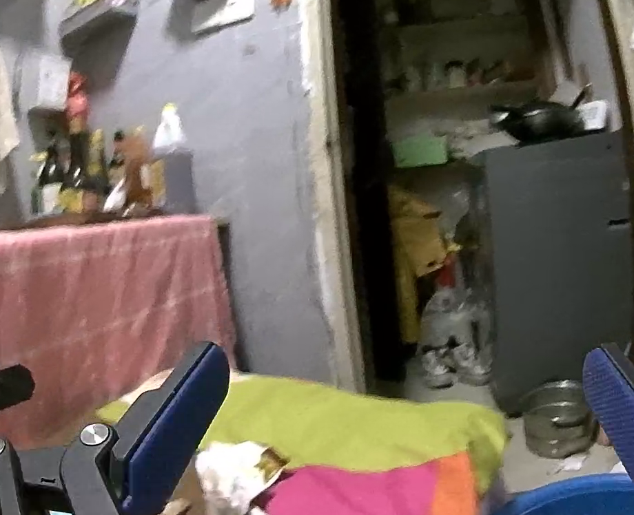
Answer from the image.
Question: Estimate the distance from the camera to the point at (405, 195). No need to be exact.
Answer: 177 centimetres.

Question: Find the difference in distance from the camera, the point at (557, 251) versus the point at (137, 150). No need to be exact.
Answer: 19 centimetres.

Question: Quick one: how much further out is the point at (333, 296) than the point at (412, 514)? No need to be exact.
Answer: 65 centimetres.

